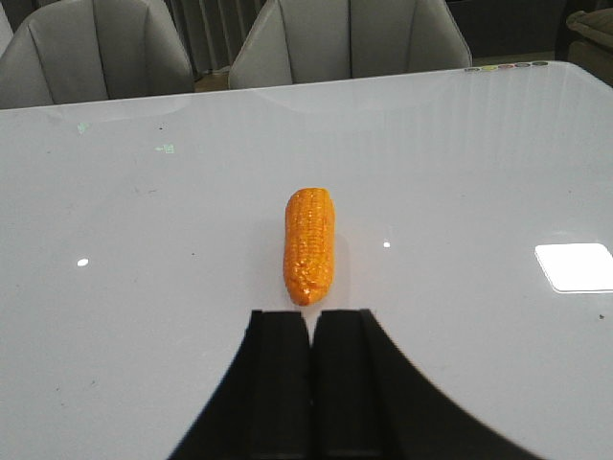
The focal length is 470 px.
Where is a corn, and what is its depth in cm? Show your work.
Pixel: (309, 211)
Edge pixels: (285, 246), (333, 247)
Size in pixels = √((333 − 285)² + (247 − 246)²) = 48 px
Real size ≈ 3.8 cm
Distance = focal length × real size / size in pixels = 470 × 3.8 / 48 = 37.2 cm
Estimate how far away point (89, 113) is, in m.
0.861
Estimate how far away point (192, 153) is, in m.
0.649
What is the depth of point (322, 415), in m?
0.083
